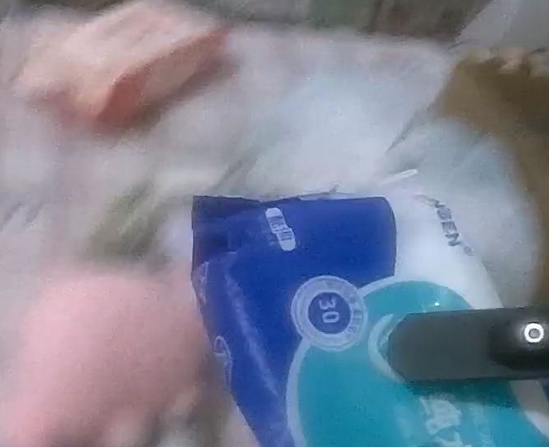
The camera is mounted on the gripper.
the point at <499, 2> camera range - 173.6 centimetres.
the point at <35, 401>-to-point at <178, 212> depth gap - 9.8 centimetres.
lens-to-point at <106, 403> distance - 27.1 centimetres.
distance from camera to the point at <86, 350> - 27.4 centimetres.
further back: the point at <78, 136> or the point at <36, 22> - The point at <36, 22>.
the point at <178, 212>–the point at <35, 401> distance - 14.4 centimetres.
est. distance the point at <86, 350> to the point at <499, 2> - 180.7 centimetres.
